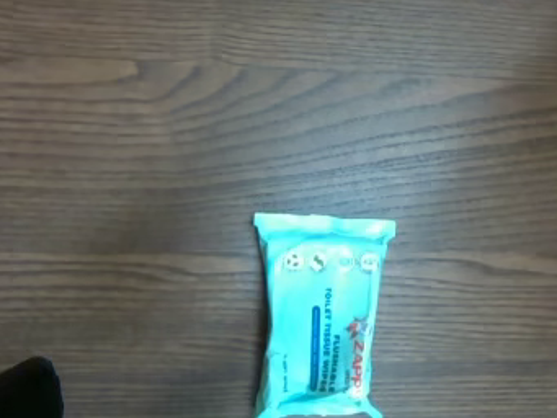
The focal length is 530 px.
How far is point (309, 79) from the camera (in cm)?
35.2
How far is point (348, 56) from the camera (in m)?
0.358
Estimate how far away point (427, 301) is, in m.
0.351
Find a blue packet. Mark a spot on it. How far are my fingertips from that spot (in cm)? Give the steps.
Where the fingertips would meet: pixel (325, 388), depth ≈ 9.5 cm
Blue packet: pixel (320, 250), depth ≈ 32.5 cm
Forward = object depth - fingertip depth = 32.5 - 9.5 = 23.0 cm
Right of the fingertips ≈ -0.5 cm
Down from the fingertips ≈ -0.3 cm
Distance = √(forward² + right² + down²) = √(23.0² + (-0.5)² + (-0.3)²) = 23.0 cm
